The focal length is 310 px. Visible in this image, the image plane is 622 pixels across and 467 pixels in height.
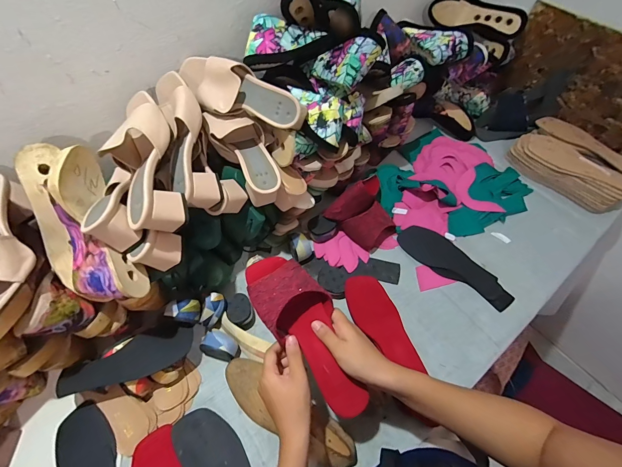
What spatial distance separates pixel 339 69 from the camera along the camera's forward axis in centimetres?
56.1

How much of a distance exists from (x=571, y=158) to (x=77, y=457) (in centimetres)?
115.8

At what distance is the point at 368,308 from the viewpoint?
57.5 centimetres

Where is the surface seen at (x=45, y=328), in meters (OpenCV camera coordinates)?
(-0.361, 0.129, 0.426)

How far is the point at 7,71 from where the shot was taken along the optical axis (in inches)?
16.56

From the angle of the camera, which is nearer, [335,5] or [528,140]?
[335,5]

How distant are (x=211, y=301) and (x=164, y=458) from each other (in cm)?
24.4

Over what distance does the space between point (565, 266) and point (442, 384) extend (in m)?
0.482

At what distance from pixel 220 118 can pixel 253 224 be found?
0.196m

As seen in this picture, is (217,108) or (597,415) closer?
(217,108)

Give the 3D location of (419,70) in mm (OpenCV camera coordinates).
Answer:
(235, -353, 677)

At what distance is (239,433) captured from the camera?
506 millimetres

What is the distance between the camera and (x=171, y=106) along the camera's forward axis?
51.1cm

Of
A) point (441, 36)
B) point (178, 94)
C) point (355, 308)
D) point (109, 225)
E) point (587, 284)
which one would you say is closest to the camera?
point (109, 225)

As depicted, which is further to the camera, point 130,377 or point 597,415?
point 597,415

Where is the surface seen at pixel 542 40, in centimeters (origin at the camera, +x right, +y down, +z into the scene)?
(58.7, -48.9, 79.4)

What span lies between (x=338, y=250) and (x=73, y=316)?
47.0 cm

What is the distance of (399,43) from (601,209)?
603 mm

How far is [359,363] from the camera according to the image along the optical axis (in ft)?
1.261

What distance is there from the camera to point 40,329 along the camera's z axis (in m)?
0.420

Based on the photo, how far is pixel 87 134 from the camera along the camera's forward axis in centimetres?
53.2

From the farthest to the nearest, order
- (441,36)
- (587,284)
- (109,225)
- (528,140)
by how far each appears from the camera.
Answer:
(587,284)
(528,140)
(441,36)
(109,225)

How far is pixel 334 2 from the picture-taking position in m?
0.510
